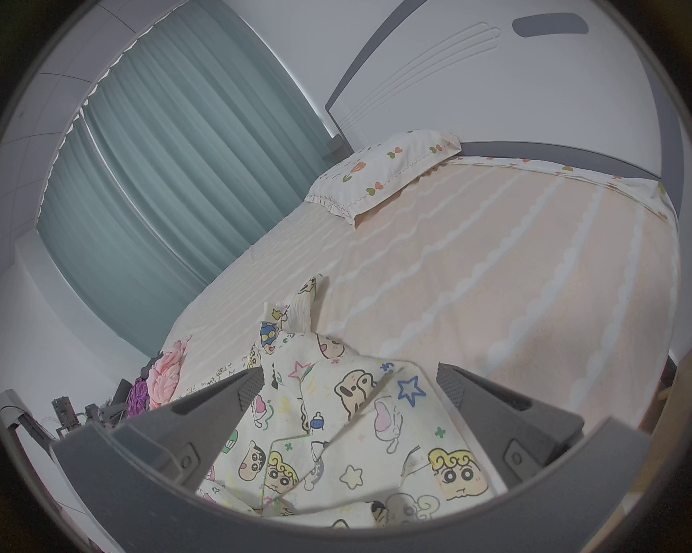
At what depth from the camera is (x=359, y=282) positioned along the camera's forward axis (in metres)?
0.289

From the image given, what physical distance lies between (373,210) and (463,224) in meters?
0.238

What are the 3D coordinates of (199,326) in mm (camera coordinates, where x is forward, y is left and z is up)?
(662, 633, -215)

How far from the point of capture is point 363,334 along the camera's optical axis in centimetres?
21.8

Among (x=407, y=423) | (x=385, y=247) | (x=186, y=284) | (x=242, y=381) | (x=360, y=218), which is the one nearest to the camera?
(x=242, y=381)

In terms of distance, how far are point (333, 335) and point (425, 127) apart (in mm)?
667

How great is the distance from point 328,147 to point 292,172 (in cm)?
35.6

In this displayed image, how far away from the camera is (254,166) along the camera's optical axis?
4.043 feet

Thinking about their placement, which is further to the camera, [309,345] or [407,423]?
[309,345]

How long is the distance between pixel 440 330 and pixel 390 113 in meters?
0.773

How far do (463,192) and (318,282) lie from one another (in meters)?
0.326

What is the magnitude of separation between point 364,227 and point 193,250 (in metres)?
1.643

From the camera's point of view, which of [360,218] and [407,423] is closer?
[407,423]

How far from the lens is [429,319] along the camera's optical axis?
0.185m

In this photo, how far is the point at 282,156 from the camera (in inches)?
50.29

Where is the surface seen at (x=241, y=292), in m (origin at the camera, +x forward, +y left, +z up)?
(0.604, 0.367, -0.055)

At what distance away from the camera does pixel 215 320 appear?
0.572 m

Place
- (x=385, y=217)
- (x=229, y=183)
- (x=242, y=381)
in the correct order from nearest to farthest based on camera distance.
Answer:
(x=242, y=381) → (x=385, y=217) → (x=229, y=183)

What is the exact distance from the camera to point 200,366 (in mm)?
403

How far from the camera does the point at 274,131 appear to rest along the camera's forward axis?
1162 millimetres

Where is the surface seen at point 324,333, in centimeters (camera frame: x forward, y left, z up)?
(25.2, 2.9, -7.9)

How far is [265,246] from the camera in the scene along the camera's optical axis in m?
0.899

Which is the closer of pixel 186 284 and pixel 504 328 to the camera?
pixel 504 328
